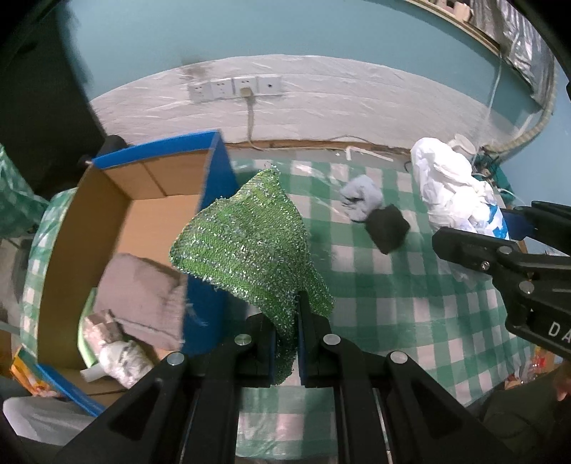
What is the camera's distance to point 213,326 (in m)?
0.189

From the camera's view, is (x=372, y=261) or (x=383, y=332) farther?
(x=372, y=261)

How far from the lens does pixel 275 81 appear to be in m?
0.618

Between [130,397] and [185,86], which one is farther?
[185,86]

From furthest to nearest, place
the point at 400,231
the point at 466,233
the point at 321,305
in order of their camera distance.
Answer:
the point at 400,231 → the point at 321,305 → the point at 466,233

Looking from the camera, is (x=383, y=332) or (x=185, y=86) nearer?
(x=383, y=332)

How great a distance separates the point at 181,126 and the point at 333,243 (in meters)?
0.842

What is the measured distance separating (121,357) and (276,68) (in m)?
0.830

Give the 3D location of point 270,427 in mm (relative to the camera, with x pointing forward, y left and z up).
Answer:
(172, 15, -202)

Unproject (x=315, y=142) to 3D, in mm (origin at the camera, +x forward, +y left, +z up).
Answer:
(874, -136, 424)

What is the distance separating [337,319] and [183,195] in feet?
0.935

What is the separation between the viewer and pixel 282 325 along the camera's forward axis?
0.097 metres

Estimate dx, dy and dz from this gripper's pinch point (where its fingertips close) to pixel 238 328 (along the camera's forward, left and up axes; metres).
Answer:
(0.093, 0.050, -0.062)

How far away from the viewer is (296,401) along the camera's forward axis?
19.2cm

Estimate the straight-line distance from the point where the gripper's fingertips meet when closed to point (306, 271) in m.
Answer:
0.021

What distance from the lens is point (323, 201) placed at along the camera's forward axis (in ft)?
1.014

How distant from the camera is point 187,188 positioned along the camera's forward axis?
299 mm

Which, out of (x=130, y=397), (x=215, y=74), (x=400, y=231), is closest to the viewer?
(x=130, y=397)

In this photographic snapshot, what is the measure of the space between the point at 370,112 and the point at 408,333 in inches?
32.06

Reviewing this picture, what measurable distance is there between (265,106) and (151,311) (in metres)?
0.790

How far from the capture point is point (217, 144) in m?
0.201

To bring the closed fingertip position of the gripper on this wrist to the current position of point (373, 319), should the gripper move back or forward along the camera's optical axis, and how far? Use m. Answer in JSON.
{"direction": "forward", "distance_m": 0.116}

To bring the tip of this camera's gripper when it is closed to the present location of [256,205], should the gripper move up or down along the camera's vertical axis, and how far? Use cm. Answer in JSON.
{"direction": "up", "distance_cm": 5.5}

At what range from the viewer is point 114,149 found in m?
0.670

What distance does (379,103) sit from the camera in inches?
26.54

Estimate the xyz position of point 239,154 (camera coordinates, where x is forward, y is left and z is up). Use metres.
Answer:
(0.872, 0.191, 0.367)

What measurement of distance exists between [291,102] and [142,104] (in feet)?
1.997
